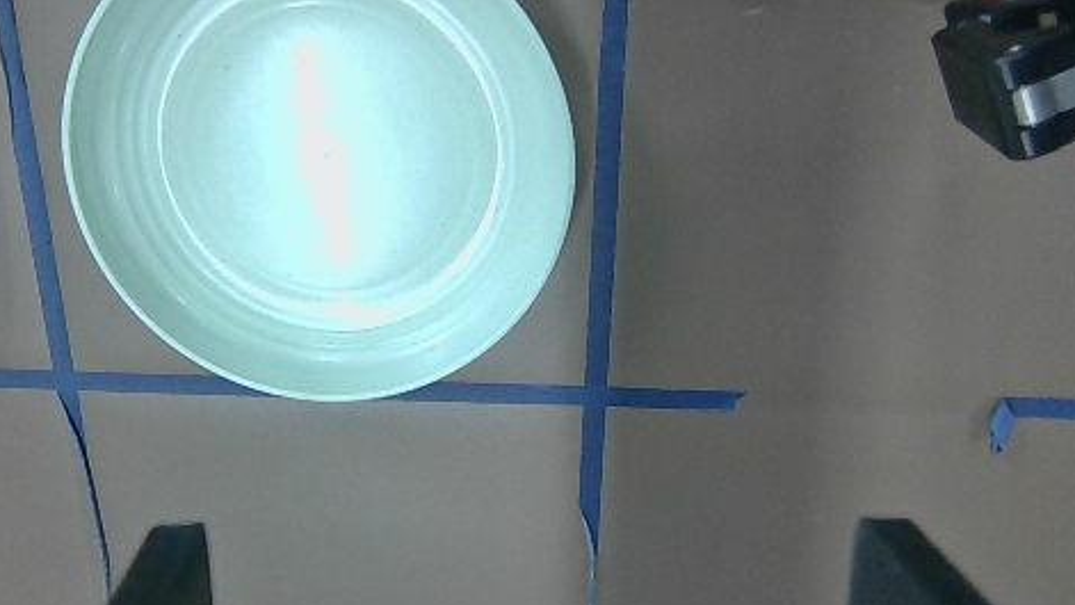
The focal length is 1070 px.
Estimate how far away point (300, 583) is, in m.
0.513
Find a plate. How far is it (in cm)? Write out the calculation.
Location: (320, 151)
Endpoints: (65, 148), (571, 148)
Span in pixels = 571 − 65 = 506 px
Real span ≈ 19.4 cm
Depth = focal length × real span ÷ span in pixels = 1070 × 19.4 ÷ 506 = 41.0 cm
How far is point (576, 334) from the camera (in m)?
0.450
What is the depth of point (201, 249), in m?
0.438
